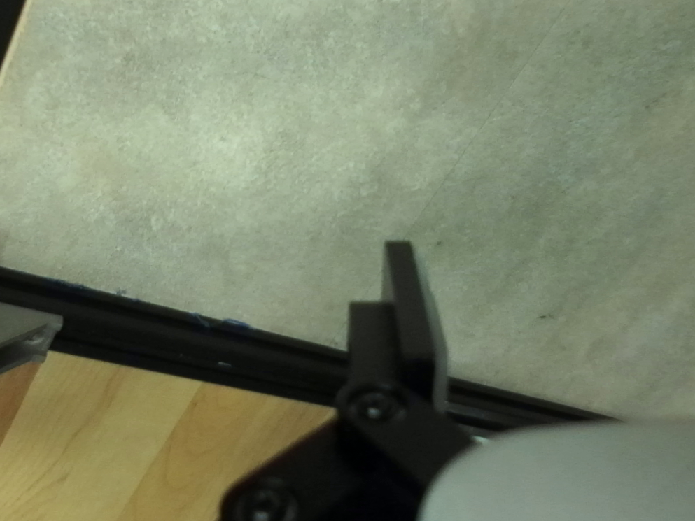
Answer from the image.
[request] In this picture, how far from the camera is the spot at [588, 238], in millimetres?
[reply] about 360 millimetres
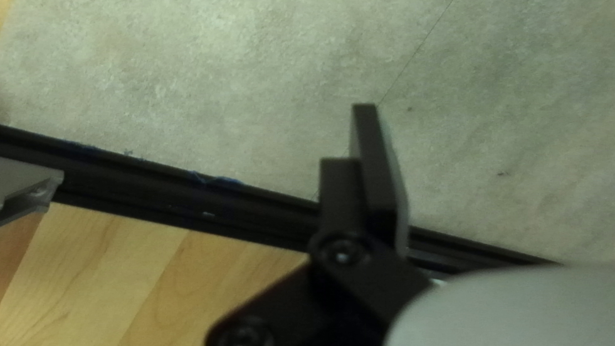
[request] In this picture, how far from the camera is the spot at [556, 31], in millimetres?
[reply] about 327 millimetres
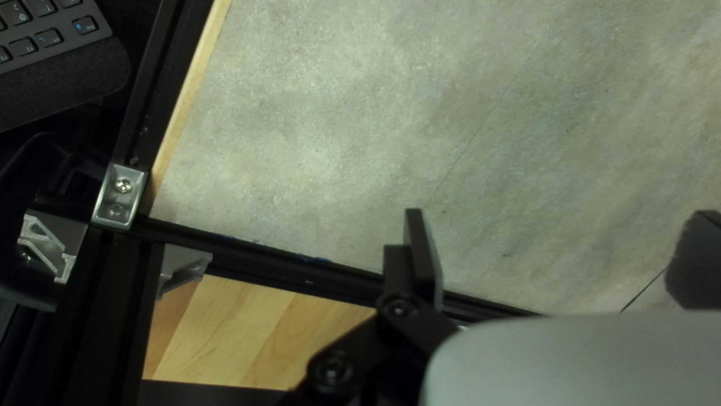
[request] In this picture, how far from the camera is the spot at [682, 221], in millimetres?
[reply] about 419 millimetres
